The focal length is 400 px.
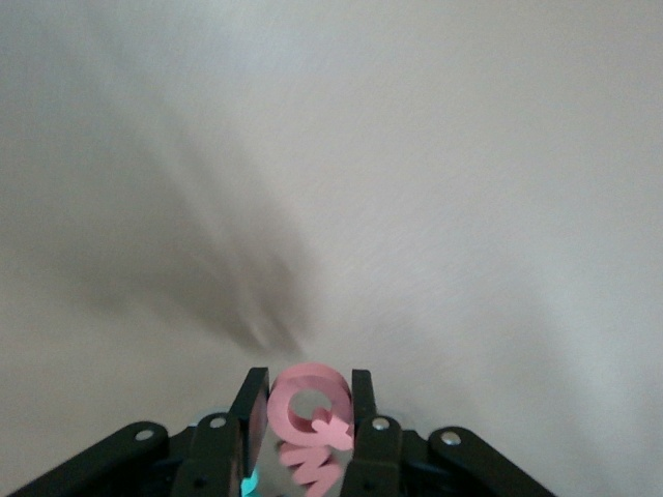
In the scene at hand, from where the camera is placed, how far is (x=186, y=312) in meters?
0.20

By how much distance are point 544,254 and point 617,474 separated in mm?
155

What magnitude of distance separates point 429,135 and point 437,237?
0.165ft

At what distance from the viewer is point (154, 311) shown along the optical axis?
0.19 metres

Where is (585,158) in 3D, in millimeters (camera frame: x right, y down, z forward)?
(128, -48, 204)

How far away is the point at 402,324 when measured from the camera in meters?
0.21

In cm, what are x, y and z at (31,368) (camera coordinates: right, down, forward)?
(-14.6, 5.6, 19.2)

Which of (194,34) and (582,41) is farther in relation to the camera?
(582,41)

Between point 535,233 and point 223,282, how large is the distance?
16.1 centimetres

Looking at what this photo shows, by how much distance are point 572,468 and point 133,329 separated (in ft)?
0.87

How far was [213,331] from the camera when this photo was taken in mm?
199

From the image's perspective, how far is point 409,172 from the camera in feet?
0.64

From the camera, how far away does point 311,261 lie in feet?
0.65

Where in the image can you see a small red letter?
(307, 405)

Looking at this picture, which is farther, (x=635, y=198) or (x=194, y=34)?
(x=635, y=198)

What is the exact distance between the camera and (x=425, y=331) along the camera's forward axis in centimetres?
21.3

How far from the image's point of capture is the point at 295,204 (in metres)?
0.19

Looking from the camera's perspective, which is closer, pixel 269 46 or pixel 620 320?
pixel 269 46
